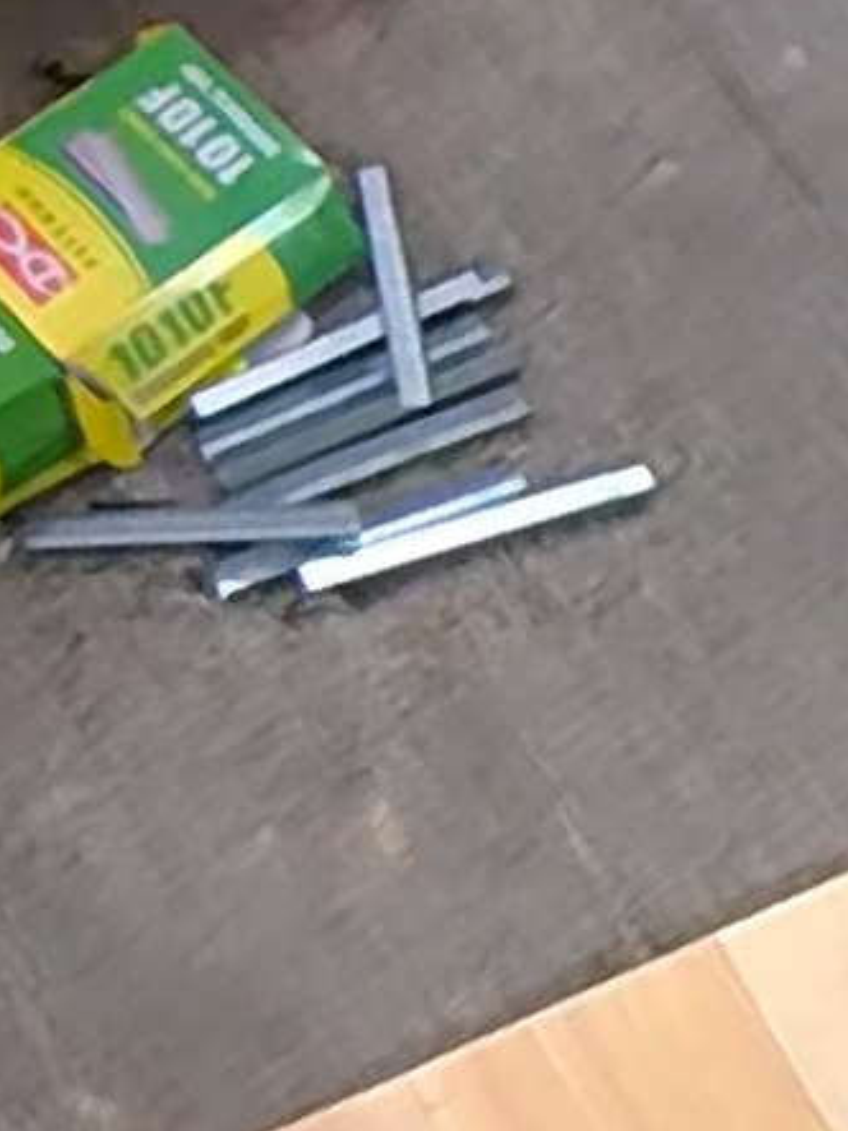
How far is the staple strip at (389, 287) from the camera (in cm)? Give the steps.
Edge pixels: (373, 165), (417, 411)
True span: about 8.0 cm
Span in pixels = sqrt((417 - 373)^2 + (411 - 165)^2) = 250 px
Focal length: about 1990 px
Depth = focal length * true span / span in pixels = 1990 * 8.0 / 250 = 63.7 cm
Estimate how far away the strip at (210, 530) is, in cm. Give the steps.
Edge pixels: (17, 534), (359, 521)
True span: about 10.4 cm
Span in pixels = sqrt((359 - 17)^2 + (534 - 521)^2) = 342 px
Depth = focal length * true span / span in pixels = 1990 * 10.4 / 342 = 60.5 cm
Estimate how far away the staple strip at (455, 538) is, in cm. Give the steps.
Edge pixels: (296, 581), (655, 478)
True span: about 11.4 cm
Span in pixels = sqrt((655 - 296)^2 + (581 - 478)^2) = 373 px
Depth = focal length * true span / span in pixels = 1990 * 11.4 / 373 = 60.8 cm
